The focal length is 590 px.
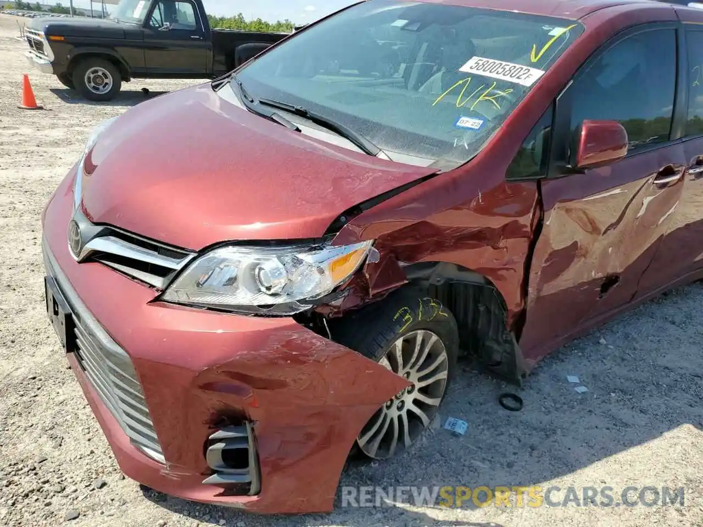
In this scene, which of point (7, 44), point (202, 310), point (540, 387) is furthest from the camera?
point (7, 44)

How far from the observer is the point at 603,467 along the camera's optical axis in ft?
8.68

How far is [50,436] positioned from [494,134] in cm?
225

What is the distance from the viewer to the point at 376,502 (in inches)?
91.9

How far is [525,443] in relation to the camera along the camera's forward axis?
2746mm

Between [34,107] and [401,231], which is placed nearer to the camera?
[401,231]

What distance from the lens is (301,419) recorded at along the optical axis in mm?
1958

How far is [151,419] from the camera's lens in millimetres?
1949

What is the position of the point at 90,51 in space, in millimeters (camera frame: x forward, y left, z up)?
(10109, 4471, 3634)

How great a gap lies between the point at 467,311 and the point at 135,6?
10621 millimetres

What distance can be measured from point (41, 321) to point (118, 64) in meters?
8.65

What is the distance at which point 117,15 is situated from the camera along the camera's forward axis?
36.5 feet

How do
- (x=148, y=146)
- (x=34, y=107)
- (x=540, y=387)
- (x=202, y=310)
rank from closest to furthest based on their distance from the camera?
(x=202, y=310) < (x=148, y=146) < (x=540, y=387) < (x=34, y=107)

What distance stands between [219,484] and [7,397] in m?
1.33

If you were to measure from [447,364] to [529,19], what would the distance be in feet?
5.57

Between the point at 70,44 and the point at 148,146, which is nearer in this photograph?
the point at 148,146

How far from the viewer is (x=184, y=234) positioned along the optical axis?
196 cm

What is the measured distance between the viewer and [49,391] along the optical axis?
2752 millimetres

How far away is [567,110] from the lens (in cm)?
257

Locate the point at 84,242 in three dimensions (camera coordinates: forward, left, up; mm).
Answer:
(2186, 987, 76)

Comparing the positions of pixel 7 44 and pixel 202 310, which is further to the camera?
pixel 7 44

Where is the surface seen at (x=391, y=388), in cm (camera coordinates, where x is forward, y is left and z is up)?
(211, -14, -45)

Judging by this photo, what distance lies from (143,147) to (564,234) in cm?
188
